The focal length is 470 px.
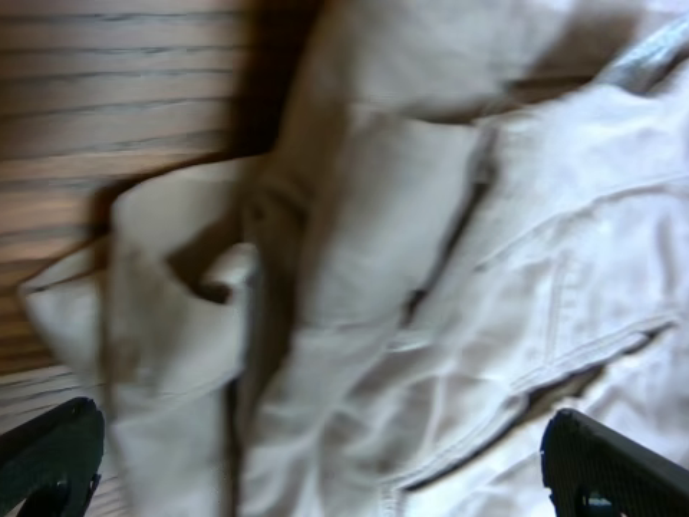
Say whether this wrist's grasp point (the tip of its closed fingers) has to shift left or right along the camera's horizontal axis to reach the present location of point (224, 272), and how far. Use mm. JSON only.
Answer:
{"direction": "left", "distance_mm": 23}

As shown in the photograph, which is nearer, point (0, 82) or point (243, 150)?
point (0, 82)

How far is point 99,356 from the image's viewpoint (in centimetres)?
10.5

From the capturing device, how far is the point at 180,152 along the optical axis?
10.1 centimetres

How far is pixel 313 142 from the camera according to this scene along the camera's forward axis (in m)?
0.11

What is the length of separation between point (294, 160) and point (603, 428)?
3.24 inches

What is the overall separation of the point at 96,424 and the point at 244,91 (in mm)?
78

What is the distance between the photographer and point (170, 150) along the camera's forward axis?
0.10 m

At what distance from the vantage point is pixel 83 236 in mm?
95

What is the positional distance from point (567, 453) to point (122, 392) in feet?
0.31

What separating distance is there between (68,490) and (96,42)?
83 millimetres

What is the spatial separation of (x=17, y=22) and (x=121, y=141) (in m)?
0.03

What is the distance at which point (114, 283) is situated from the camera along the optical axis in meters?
0.10

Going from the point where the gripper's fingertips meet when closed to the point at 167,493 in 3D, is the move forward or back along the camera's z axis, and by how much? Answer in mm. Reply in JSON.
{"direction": "forward", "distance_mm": 31}

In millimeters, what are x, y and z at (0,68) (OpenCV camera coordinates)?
(-60, -33, 78)

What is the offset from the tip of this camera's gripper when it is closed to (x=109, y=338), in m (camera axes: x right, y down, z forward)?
(-0.049, -0.016, 0.008)

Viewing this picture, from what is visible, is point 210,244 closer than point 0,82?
No

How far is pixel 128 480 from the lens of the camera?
0.12 meters

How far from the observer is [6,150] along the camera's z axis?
0.08 metres

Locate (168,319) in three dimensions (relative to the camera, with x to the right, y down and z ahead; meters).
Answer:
(-0.039, 0.014, 0.103)

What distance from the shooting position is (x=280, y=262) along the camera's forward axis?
0.374ft

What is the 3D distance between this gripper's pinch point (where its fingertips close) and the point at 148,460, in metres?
0.06

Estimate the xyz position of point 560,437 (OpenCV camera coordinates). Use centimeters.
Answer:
(4.2, 3.4, 9.1)

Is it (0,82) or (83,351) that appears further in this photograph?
(83,351)
